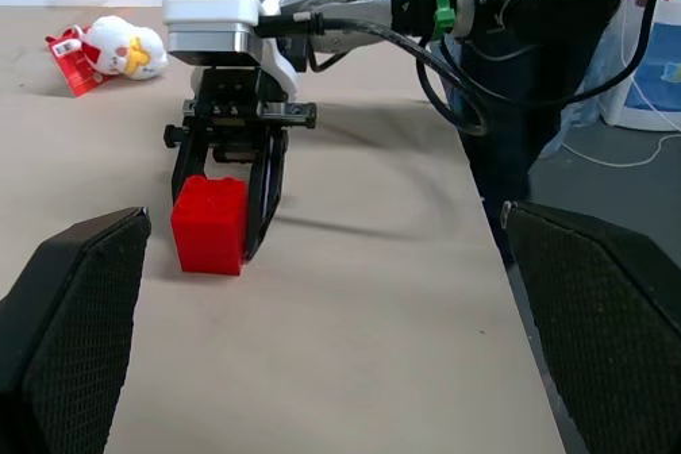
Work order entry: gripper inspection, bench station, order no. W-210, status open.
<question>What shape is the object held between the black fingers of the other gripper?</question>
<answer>It is roughly a cube, with a small raised bump on top.</answer>
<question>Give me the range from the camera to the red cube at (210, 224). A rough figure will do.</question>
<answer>~0.25 metres.</answer>
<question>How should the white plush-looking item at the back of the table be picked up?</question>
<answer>Grip it gently around its body so that it isn't squashed or dropped.</answer>
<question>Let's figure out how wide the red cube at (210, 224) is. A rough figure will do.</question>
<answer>~0.04 metres.</answer>
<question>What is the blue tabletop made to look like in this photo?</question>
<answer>The tabletop is beige, not blue.</answer>
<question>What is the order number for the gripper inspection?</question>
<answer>The order number is W-210.</answer>
